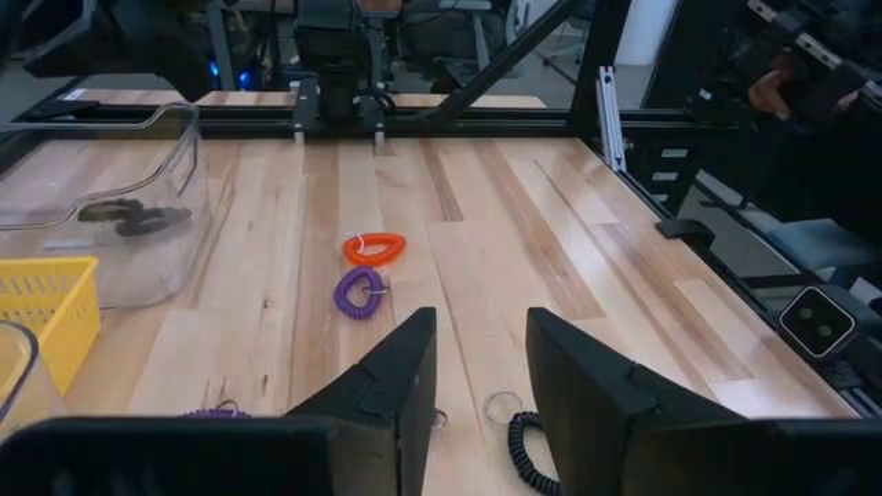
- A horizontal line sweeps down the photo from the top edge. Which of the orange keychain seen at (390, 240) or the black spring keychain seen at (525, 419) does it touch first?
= the orange keychain
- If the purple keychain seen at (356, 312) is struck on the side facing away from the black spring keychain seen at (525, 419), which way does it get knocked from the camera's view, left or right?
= right
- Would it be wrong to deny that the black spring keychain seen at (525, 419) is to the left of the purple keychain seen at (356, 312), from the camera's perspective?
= no
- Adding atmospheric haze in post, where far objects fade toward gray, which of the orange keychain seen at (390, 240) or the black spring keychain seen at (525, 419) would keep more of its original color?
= the black spring keychain
